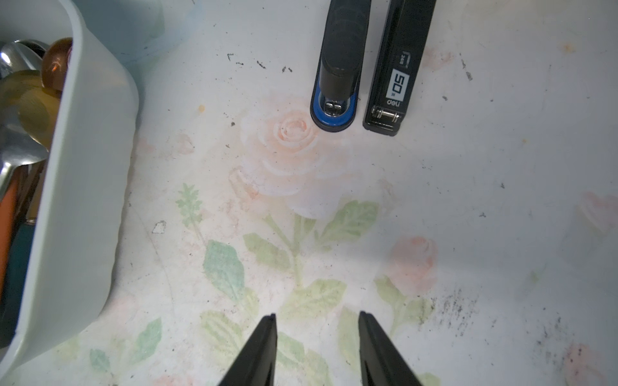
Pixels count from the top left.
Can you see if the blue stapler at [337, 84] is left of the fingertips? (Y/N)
N
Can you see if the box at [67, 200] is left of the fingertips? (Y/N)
Y
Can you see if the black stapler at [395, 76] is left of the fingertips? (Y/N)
N
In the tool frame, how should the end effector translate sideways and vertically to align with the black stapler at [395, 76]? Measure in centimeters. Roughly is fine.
right by 6 centimeters / up by 9 centimeters
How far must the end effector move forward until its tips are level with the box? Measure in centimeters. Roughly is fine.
6 centimeters
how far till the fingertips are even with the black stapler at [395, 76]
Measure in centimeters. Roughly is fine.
13 centimeters
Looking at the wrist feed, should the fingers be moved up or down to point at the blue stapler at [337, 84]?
up
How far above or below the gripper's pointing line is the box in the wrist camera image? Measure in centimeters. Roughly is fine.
up by 3 centimeters
